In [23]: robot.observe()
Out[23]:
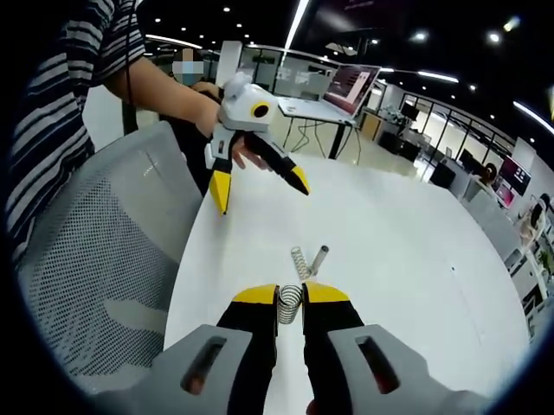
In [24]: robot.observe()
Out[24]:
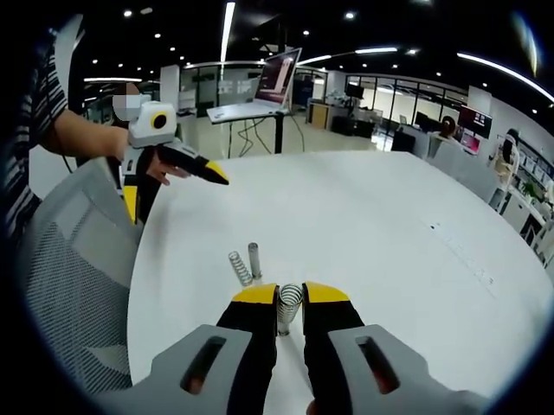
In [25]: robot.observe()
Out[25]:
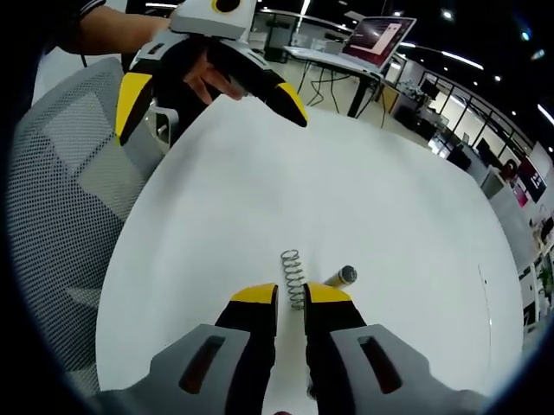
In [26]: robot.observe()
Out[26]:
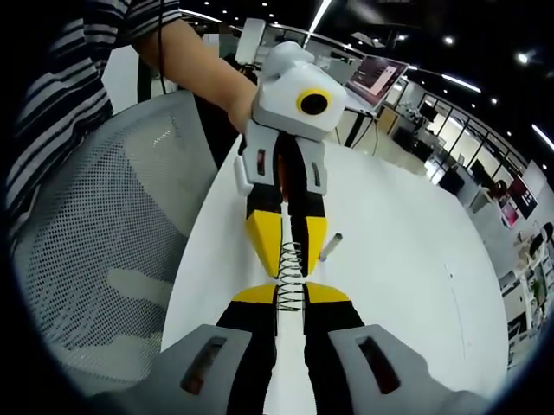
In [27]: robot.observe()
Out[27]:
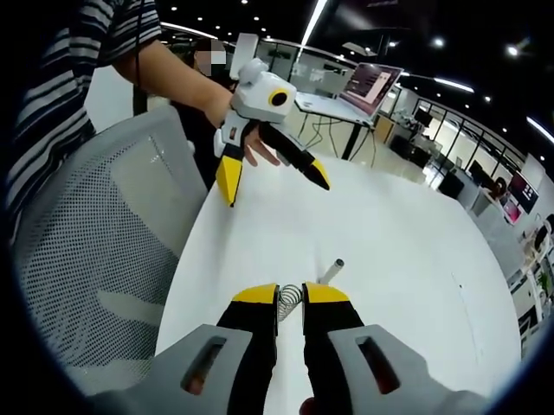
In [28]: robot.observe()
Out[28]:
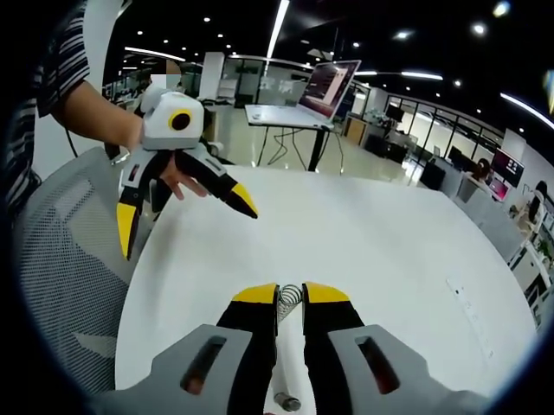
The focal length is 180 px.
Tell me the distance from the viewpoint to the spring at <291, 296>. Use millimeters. 116
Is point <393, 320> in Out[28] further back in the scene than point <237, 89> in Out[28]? nope
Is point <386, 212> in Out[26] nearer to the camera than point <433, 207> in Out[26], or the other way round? point <386, 212> in Out[26]
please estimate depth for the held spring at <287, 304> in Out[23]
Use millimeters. 110
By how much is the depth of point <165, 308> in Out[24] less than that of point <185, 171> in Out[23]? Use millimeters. 140
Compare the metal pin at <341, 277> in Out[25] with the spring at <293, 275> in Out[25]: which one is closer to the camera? metal pin
